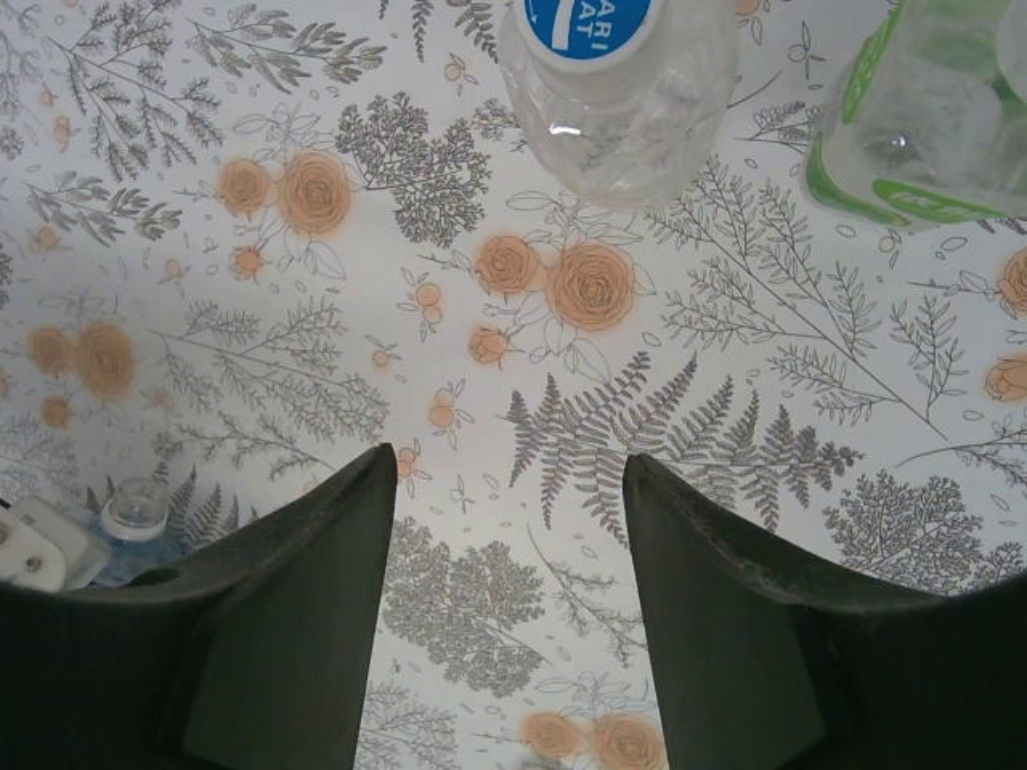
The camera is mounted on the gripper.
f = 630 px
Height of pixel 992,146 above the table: 0.106 metres
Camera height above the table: 0.289 metres
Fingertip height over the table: 0.152 metres
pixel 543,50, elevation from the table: 0.161 metres
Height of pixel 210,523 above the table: 0.000 metres
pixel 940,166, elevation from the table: 0.103 metres
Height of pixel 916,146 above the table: 0.102 metres
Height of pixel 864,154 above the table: 0.092 metres
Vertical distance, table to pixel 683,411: 0.000 metres
